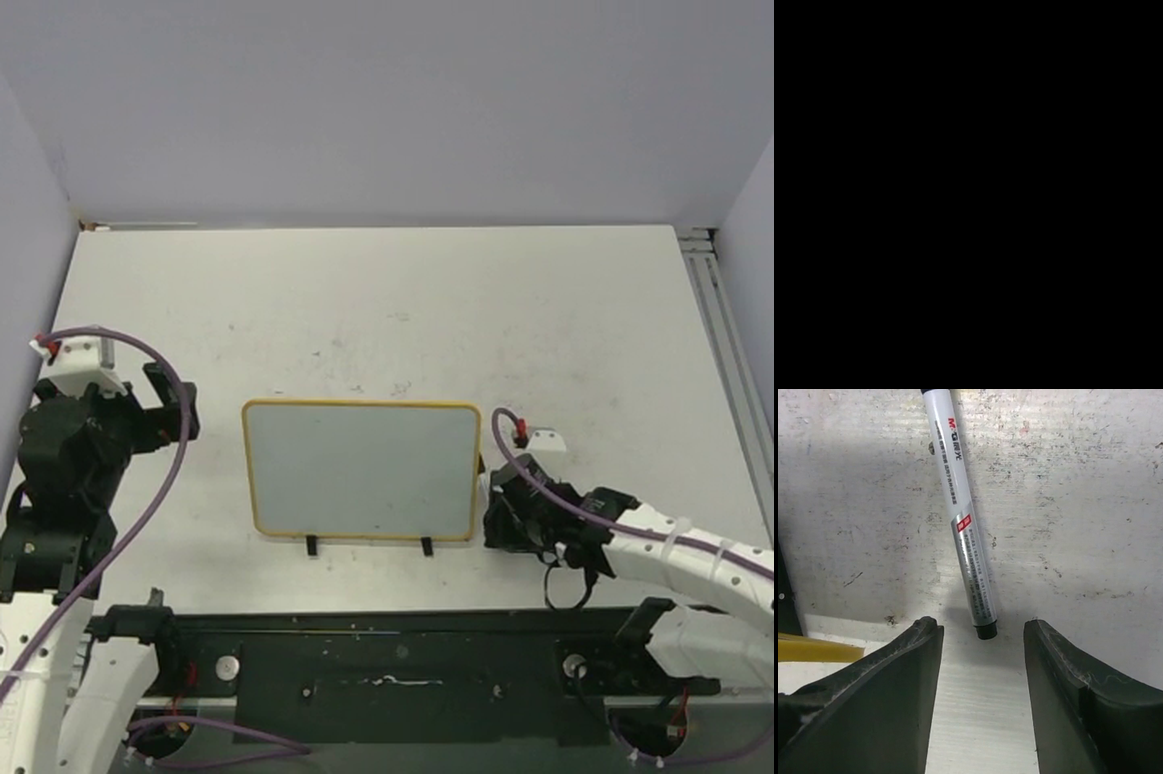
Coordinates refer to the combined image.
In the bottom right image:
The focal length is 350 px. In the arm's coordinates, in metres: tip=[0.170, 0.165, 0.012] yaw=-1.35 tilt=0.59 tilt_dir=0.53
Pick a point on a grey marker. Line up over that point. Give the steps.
Grey marker: pixel (967, 525)
Spot straight below the gripper: (982, 622)
Error right in the image ≈ -0.006 m
Error up in the image ≈ 0.041 m
Image right, in the arm's axes = (cos(yaw), sin(yaw)) = (cos(-1.35), sin(-1.35)) = (0.219, -0.976)
Image up, in the arm's axes = (-sin(yaw), cos(yaw)) = (0.976, 0.219)
Move = error right × image right + error up × image up = -0.006 × (0.219, -0.976) + 0.041 × (0.976, 0.219) = (0.039, 0.015) m
Target = tip + move = (0.170, 0.165) + (0.039, 0.015) = (0.209, 0.180) m
Distance to move = √(0.039² + 0.015²) = 0.042 m
Already lined up (within 0.02 m)? 0.042 ≥ 0.02, so no
